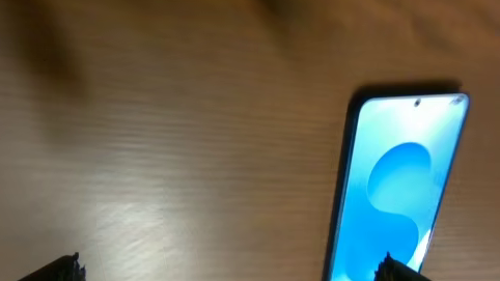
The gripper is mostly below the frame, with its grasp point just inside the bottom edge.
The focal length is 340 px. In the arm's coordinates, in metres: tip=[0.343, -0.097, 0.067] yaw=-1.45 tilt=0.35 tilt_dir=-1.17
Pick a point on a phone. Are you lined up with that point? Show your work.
Phone: pixel (406, 121)
Going straight down, the gripper lands at: (178, 174)
Error right in the picture ≈ 0.124 m
Error up in the picture ≈ 0.019 m
Picture right, in the arm's axes = (cos(yaw), sin(yaw)) = (cos(-1.45), sin(-1.45)) = (0.121, -0.993)
Picture up, in the arm's axes = (-sin(yaw), cos(yaw)) = (0.993, 0.121)
Move = error right × picture right + error up × picture up = 0.124 × (0.121, -0.993) + 0.019 × (0.993, 0.121) = (0.034, -0.121) m
New position = tip + move = (0.343, -0.097) + (0.034, -0.121) = (0.377, -0.218) m
Length of the move = √(0.034² + (-0.121)²) = 0.126 m
Lined up (within 0.02 m)? 0.126 ≥ 0.02, so no
